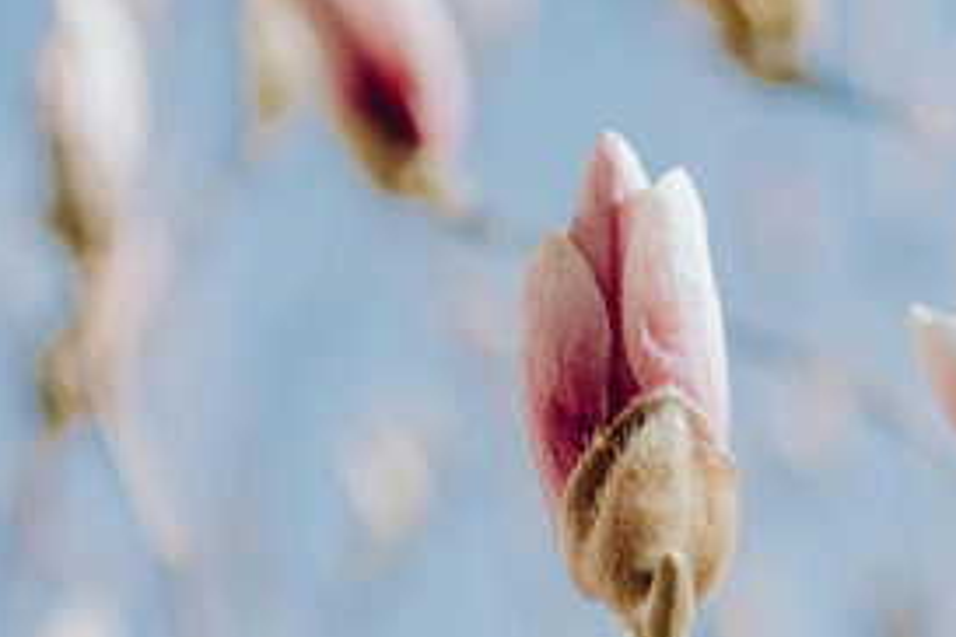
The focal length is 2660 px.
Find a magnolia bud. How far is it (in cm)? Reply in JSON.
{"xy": [628, 386], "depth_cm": 27.7}
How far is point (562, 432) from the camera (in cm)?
27.8
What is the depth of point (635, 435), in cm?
27.1
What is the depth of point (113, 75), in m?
0.467
